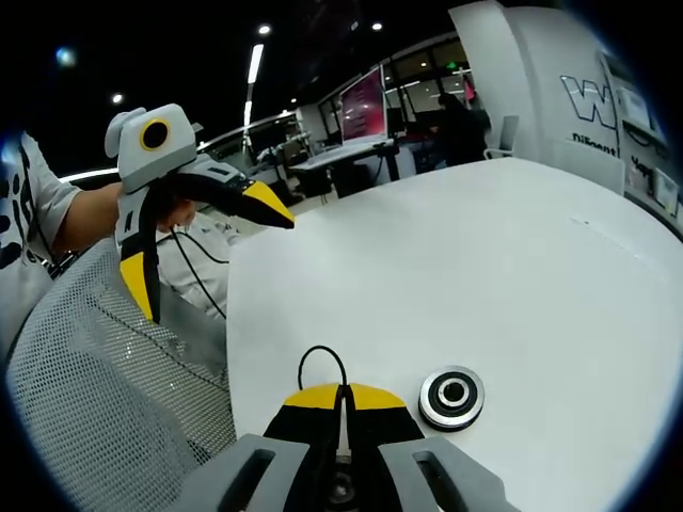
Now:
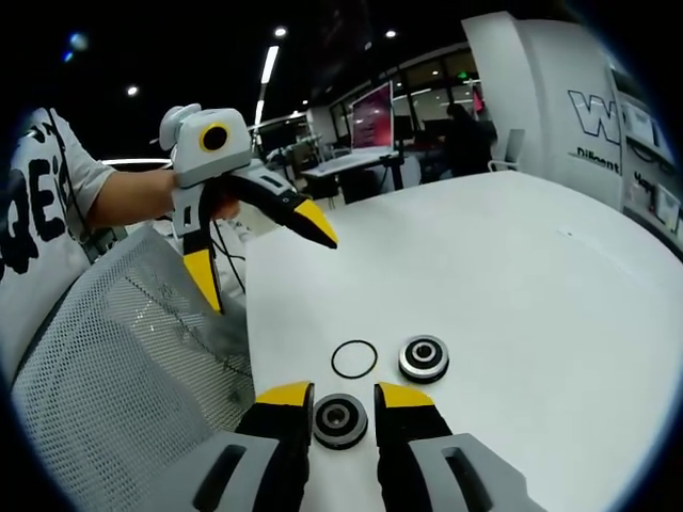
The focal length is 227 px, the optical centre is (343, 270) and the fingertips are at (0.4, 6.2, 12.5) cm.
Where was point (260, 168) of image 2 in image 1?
[208, 161]
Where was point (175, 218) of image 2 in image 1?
[118, 225]
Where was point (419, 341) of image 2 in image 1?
[447, 377]
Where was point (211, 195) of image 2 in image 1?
[159, 198]
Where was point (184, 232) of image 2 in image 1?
[123, 238]
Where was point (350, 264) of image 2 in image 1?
[341, 259]
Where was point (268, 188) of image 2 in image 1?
[214, 178]
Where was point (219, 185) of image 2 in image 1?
[168, 186]
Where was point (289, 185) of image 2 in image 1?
[239, 172]
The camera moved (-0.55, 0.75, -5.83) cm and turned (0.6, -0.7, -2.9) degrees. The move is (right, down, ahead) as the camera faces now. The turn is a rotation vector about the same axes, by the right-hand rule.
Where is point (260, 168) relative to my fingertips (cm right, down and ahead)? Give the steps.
In image 1: (208, 161)
Lens distortion: too large to triangulate
Depth ≈ 19.8 cm
Right of the camera ≈ -8.2 cm
Down from the camera ≈ -10.3 cm
Offset = (right, down, depth) - fingertips = (-8.2, -10.3, 19.8) - (0.4, 6.2, 12.5) = (-8.6, -16.5, 7.3) cm
Is that point where the fingertips would close? no
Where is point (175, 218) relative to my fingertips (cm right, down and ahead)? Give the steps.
In image 1: (118, 225)
Lens distortion: too large to triangulate
Depth ≈ 14.8 cm
Right of the camera ≈ -14.1 cm
Down from the camera ≈ -4.4 cm
Offset = (right, down, depth) - fingertips = (-14.1, -4.4, 14.8) - (0.4, 6.2, 12.5) = (-14.5, -10.6, 2.3) cm
Is that point where the fingertips would close? no
